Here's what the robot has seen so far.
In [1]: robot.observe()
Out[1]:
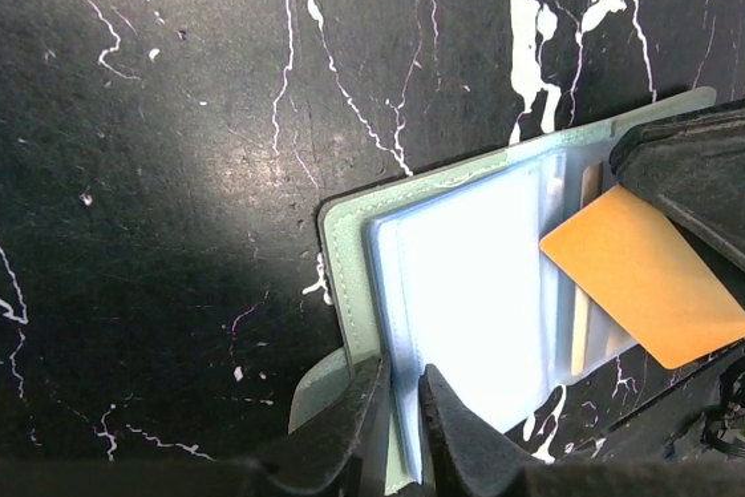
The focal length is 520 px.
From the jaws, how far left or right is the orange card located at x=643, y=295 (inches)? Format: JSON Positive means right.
{"right_in": 3.2}

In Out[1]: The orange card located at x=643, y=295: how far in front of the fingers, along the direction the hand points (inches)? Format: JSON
{"answer_in": 1.4}

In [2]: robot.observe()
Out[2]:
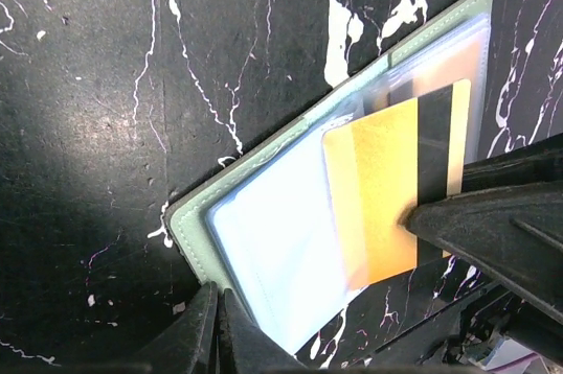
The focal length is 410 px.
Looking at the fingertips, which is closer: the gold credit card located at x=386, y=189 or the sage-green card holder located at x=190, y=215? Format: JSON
{"answer": "sage-green card holder"}

